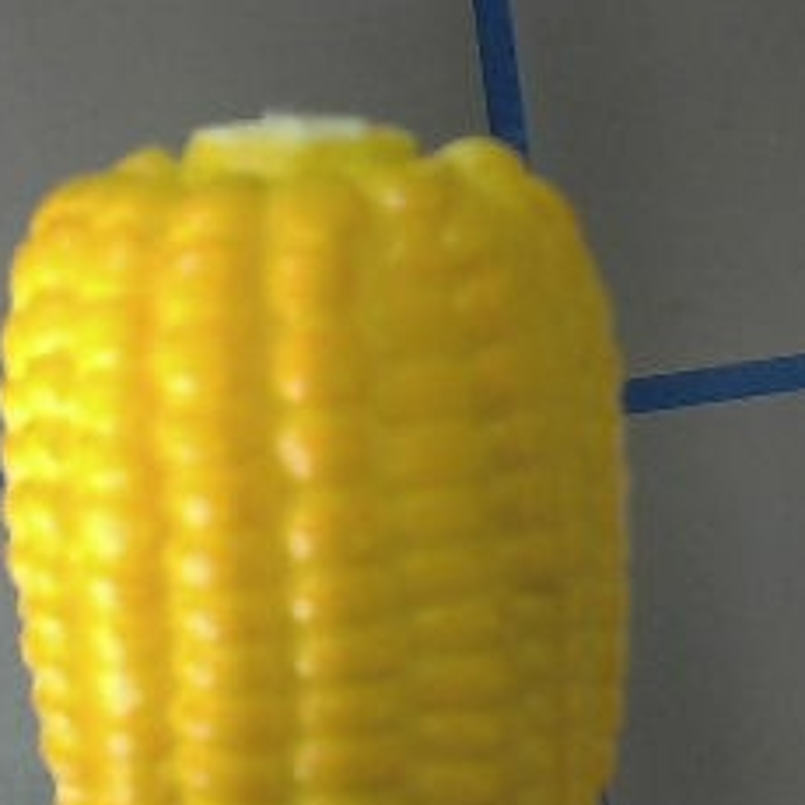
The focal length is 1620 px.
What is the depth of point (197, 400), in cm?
11.5
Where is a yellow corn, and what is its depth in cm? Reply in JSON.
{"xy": [309, 393], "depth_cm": 11.4}
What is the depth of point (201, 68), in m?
0.435
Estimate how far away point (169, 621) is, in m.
0.119
